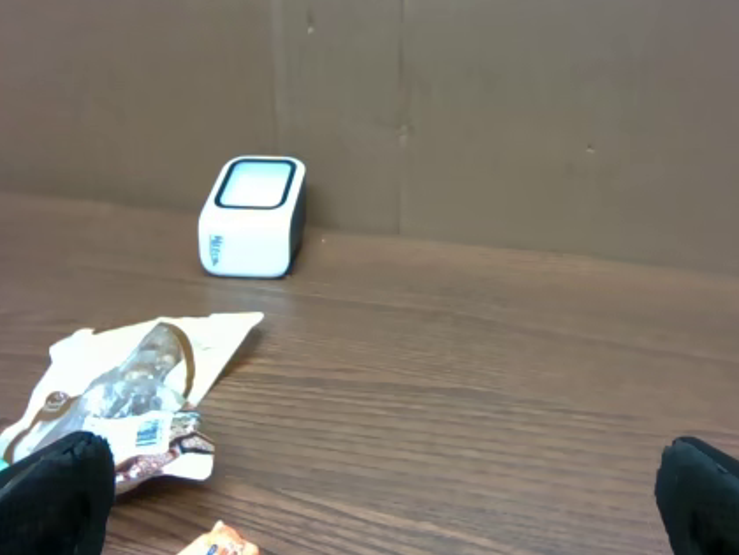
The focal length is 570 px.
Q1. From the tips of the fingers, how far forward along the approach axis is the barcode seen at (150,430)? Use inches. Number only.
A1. 6.7

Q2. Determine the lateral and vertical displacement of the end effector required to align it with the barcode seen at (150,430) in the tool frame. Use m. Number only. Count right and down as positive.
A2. (-0.132, 0.147)

